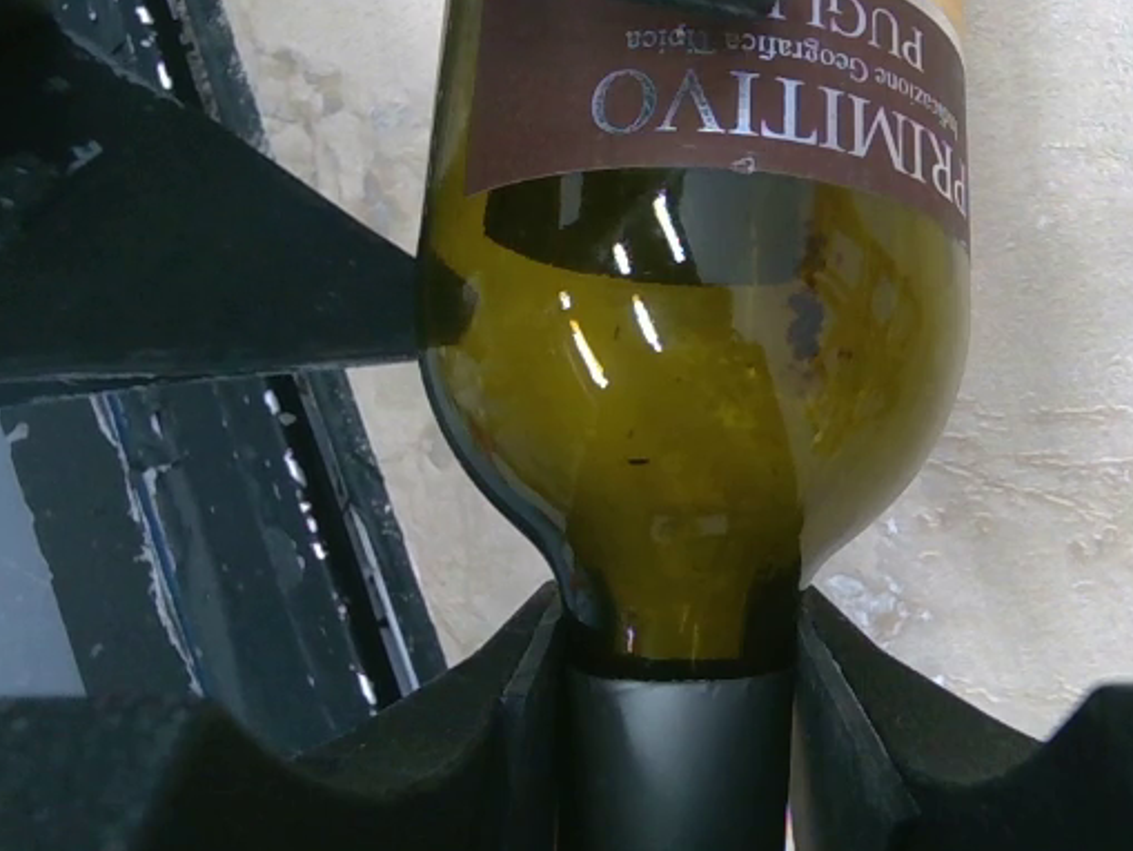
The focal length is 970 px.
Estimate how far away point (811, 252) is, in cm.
10.3
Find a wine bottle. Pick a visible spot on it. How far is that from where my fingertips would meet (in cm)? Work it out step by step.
Where the fingertips would meet: pixel (678, 595), depth: about 14.6 cm
Wine bottle: pixel (700, 235), depth: about 10.0 cm
Forward = object depth - fingertip depth = 10.0 - 14.6 = -4.6 cm
Right of the fingertips: about 0.3 cm
Down from the fingertips: about -4.9 cm
Distance = sqrt(forward^2 + right^2 + down^2) = sqrt((-4.6)^2 + 0.3^2 + (-4.9)^2) = 6.7 cm
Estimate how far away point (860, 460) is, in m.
0.109
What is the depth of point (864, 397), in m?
0.107
